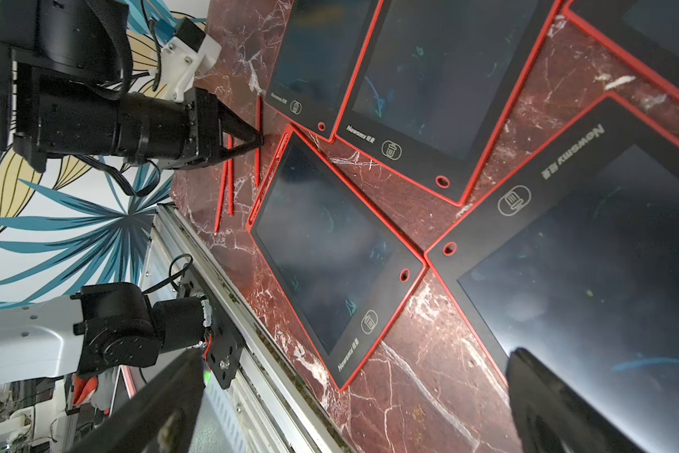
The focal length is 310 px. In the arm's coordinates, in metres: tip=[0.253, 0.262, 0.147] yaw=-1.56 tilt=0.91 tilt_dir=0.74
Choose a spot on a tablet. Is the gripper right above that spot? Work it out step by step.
Tablet: at (346, 266)
Going straight down, the gripper lands at: (490, 303)
Offset right in the image ≈ -0.125 m
Offset up in the image ≈ 0.015 m
Image right, in the arm's axes = (cos(yaw), sin(yaw)) = (cos(-1.56), sin(-1.56)) = (0.011, -1.000)
Image up, in the arm's axes = (-sin(yaw), cos(yaw)) = (1.000, 0.011)
Move = offset right × image right + offset up × image up = -0.125 × (0.011, -1.000) + 0.015 × (1.000, 0.011) = (0.014, 0.125) m
Target = tip + move = (0.253, 0.262) + (0.014, 0.125) = (0.267, 0.387) m
Distance to move = √(0.014² + 0.125²) = 0.126 m
Lined up (within 0.02 m)? 0.126 ≥ 0.02, so no
